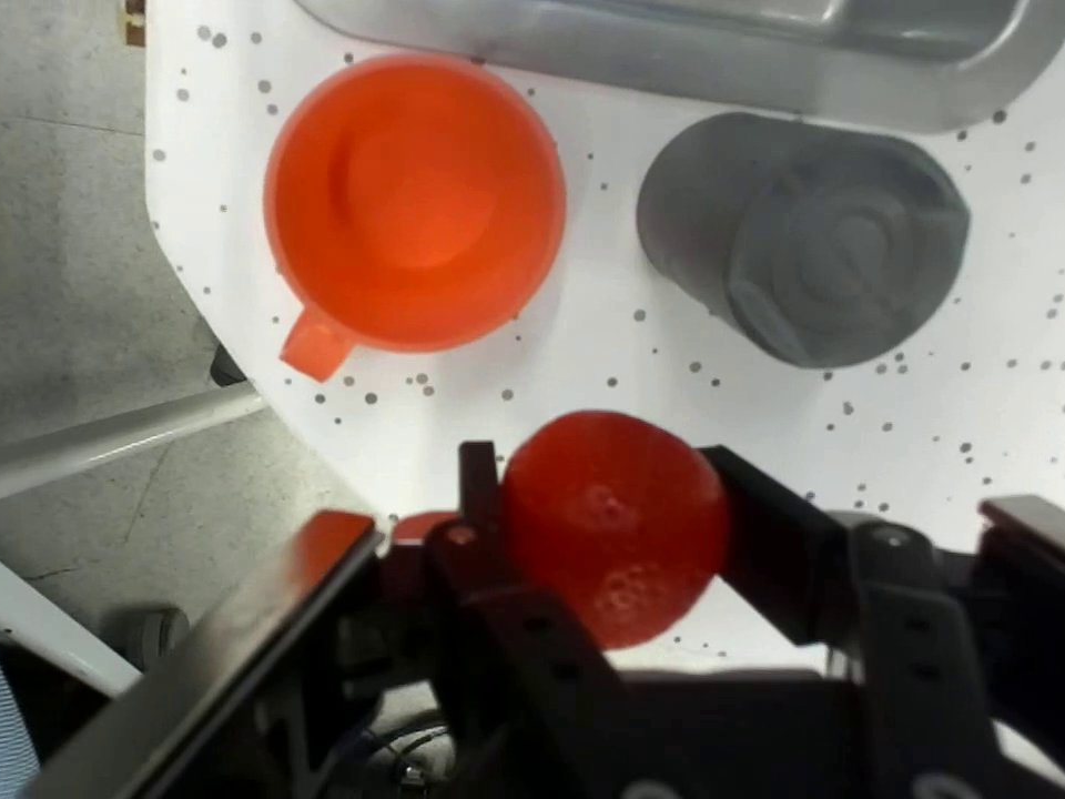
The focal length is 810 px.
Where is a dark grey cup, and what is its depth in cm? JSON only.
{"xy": [823, 239], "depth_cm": 14.3}
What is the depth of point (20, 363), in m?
0.776
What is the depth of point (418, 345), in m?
0.170
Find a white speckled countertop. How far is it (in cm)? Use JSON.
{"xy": [1035, 366], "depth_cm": 22.4}
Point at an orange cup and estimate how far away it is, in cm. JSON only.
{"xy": [425, 200], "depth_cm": 19.3}
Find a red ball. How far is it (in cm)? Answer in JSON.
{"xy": [611, 532], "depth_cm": 13.3}
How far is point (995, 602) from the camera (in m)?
0.115
